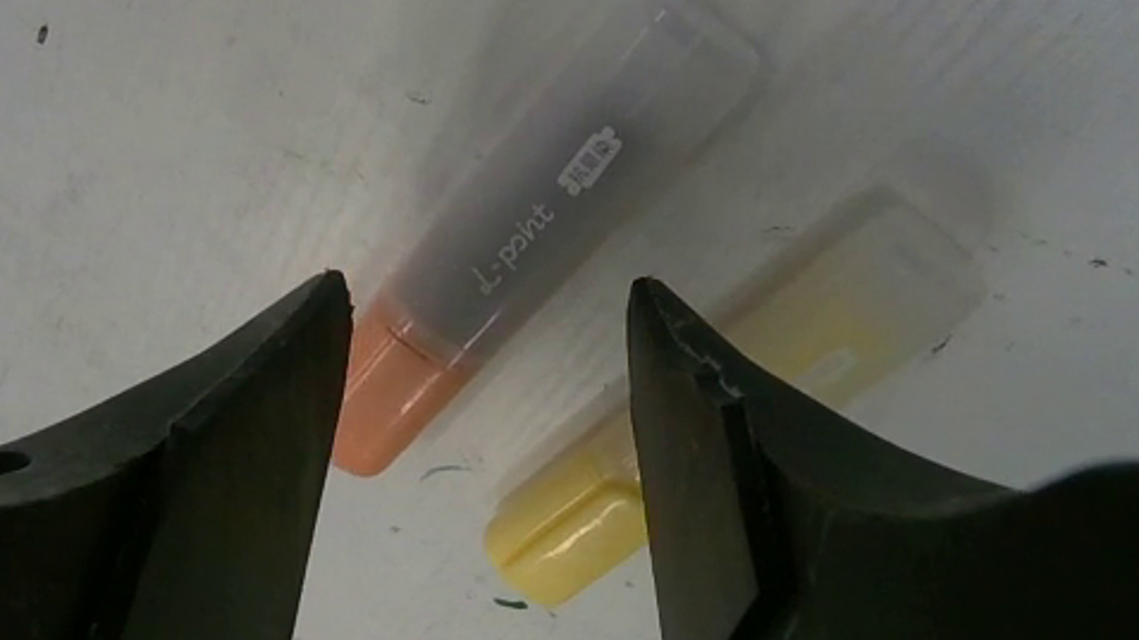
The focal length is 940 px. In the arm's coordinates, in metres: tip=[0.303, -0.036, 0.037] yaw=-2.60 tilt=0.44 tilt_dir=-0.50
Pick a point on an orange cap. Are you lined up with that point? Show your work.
Orange cap: at (399, 388)
Spot straight below the gripper: (506, 261)
Gap right in the image ≈ -0.020 m
Gap up in the image ≈ -0.030 m
Image right, in the arm's axes = (cos(yaw), sin(yaw)) = (cos(-2.60), sin(-2.60)) = (-0.857, -0.516)
Image up, in the arm's axes = (-sin(yaw), cos(yaw)) = (0.516, -0.857)
Move = gap right * image right + gap up * image up = -0.020 * (-0.857, -0.516) + (-0.030) * (0.516, -0.857) = (0.002, 0.036) m
Target = tip + move = (0.303, -0.036) + (0.002, 0.036) = (0.305, 0.000) m
Distance to move = sqrt(0.002^2 + 0.036^2) = 0.036 m
Lined up (within 0.02 m)? 0.036 >= 0.02, so no
